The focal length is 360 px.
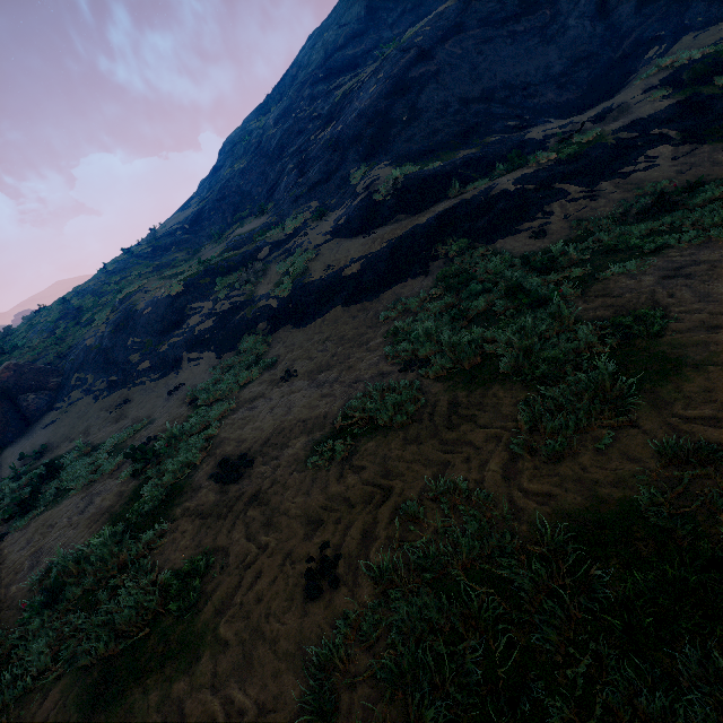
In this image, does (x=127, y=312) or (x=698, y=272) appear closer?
(x=698, y=272)

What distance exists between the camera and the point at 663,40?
1401cm

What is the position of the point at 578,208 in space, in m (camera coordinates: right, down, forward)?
(5.52, -3.88, 9.17)

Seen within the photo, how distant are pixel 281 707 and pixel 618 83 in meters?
21.4

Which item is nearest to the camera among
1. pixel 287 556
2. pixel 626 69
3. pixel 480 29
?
pixel 287 556

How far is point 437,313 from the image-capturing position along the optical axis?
7.33m

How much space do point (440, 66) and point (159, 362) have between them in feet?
59.6

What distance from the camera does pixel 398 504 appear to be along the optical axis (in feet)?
11.1

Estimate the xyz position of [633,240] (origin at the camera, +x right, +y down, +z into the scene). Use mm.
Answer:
(4964, -2219, 6605)

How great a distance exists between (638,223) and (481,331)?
4.42 m

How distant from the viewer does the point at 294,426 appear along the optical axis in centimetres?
595

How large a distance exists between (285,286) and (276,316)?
1204 millimetres

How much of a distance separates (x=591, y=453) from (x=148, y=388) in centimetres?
1423

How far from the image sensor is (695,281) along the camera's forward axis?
4637 millimetres

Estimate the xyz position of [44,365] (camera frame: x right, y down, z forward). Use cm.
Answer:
(-1615, 20, 1842)

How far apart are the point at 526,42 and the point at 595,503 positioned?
2155 cm

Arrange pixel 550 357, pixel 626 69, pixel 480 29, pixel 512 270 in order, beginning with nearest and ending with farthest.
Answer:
pixel 550 357, pixel 512 270, pixel 626 69, pixel 480 29

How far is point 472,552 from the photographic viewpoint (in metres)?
2.52

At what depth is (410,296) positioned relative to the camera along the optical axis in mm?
9641

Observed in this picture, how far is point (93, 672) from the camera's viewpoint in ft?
10.4

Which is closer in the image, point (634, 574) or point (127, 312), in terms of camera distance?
point (634, 574)

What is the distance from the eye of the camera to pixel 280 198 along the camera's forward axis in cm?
2080

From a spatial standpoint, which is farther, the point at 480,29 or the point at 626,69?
the point at 480,29
